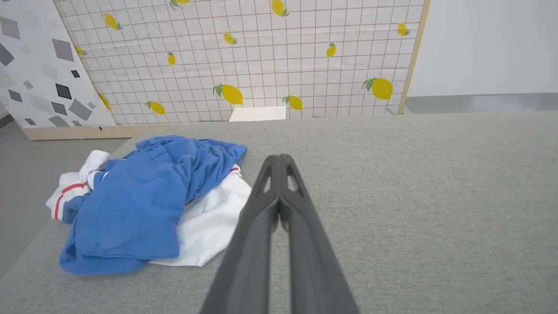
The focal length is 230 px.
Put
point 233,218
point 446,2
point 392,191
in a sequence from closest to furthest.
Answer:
point 233,218
point 392,191
point 446,2

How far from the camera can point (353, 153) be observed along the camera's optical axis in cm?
34.1

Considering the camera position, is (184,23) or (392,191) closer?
(392,191)

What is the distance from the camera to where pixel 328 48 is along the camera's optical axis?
2.627 feet

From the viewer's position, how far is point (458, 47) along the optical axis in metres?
0.95

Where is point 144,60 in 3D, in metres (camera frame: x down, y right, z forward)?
(-0.367, -0.513, 0.840)

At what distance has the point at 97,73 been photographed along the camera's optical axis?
87.4 cm

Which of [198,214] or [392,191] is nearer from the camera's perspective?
[198,214]

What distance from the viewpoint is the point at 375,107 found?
93.8 cm

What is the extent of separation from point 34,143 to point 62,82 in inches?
19.80

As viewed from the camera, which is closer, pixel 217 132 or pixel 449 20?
pixel 217 132

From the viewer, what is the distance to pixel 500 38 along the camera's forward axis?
927 mm

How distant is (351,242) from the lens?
234mm

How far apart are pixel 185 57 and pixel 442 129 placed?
0.83m

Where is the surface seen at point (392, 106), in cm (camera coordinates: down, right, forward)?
(-20.4, 45.6, 93.3)

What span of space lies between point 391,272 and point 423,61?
1.08 m

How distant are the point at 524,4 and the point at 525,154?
100.3 centimetres

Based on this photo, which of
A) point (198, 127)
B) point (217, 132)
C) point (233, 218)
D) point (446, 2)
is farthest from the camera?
point (446, 2)

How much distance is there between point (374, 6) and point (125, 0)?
820 millimetres

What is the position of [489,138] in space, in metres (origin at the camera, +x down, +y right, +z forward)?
(-0.028, 0.324, 0.354)

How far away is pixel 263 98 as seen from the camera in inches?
36.55

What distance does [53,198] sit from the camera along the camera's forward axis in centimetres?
28.1

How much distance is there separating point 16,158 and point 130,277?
1396 millimetres
